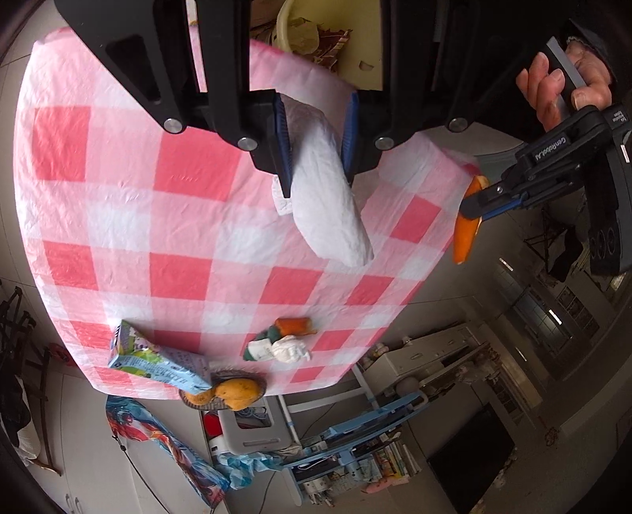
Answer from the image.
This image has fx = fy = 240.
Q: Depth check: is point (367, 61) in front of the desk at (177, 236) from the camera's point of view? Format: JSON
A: {"result": false}
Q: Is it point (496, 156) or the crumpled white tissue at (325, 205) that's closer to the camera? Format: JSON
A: {"result": "crumpled white tissue at (325, 205)"}
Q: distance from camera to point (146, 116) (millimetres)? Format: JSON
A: {"result_mm": 104}
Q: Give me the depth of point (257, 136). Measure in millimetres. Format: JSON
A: {"result_mm": 75}
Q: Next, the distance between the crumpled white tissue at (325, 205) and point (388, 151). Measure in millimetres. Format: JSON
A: {"result_mm": 115}
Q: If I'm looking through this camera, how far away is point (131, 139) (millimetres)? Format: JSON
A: {"result_mm": 108}
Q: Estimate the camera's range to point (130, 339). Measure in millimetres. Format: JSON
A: {"result_mm": 175}
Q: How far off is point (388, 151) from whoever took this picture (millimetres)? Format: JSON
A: {"result_mm": 185}
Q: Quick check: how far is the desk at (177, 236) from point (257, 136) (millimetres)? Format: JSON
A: {"result_mm": 128}
